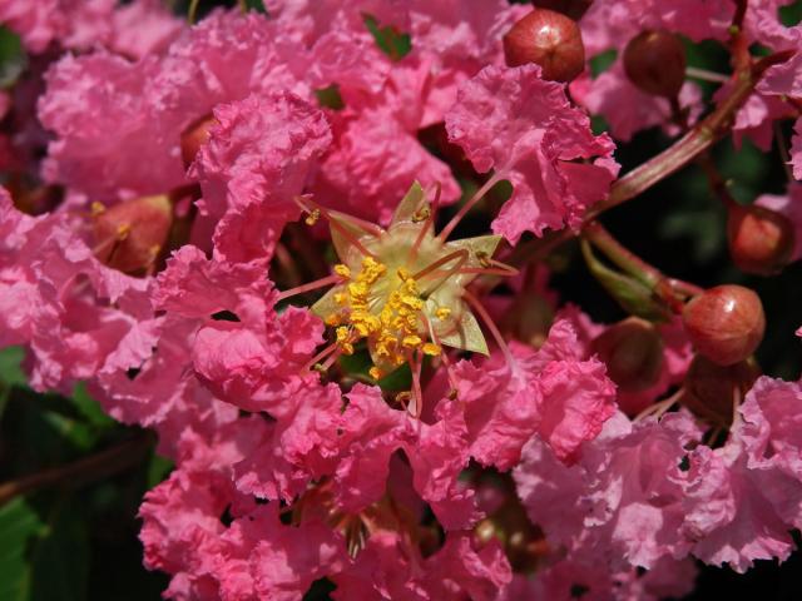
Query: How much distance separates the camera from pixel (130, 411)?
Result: Close to 17.3 centimetres.
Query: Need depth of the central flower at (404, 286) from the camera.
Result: Estimated at 16.5 centimetres.
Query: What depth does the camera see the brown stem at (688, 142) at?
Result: It's roughly 17.0 centimetres from the lens.
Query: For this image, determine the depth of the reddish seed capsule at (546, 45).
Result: Its depth is about 16.2 centimetres.
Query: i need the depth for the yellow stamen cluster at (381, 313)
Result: Depth: 16.3 centimetres.
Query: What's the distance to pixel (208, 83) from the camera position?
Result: Approximately 17.3 centimetres.
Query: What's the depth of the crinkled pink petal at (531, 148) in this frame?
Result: It's roughly 15.6 centimetres from the lens.
